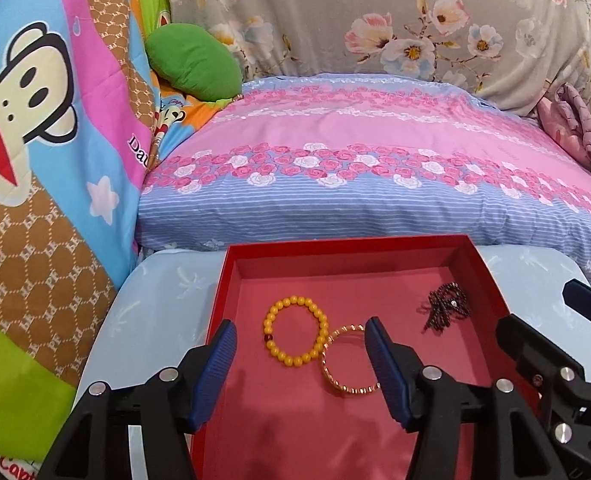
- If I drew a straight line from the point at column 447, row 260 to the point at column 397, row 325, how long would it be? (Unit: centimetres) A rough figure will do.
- 10 centimetres.
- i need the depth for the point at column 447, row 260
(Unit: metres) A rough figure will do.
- 0.25 metres.
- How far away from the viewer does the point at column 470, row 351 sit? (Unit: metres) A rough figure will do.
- 0.18 metres.
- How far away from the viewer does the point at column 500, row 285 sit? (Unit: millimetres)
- 228 millimetres.
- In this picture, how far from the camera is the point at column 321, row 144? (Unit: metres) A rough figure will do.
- 0.42 metres.
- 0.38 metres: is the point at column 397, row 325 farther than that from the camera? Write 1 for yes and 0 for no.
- 0
